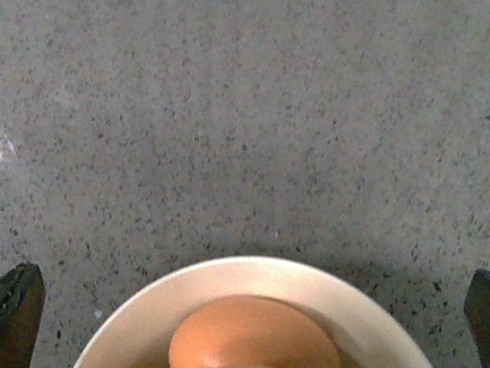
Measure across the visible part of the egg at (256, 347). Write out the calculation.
True size ≈ 5.4 cm
Endpoints: (173, 337), (339, 358)
Apparent size = √((339 − 173)² + (358 − 337)²) = 167 px
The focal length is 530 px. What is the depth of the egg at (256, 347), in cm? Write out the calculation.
Distance = focal length × true size ÷ apparent size = 530 × 5.4 ÷ 167 = 17.1 cm
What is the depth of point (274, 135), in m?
0.27
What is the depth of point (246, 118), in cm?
27.6
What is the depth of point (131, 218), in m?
0.24
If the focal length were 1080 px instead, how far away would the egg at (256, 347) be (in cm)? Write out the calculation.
Distance = focal length × true size ÷ apparent size = 1080 × 5.4 ÷ 167 = 34.9 cm
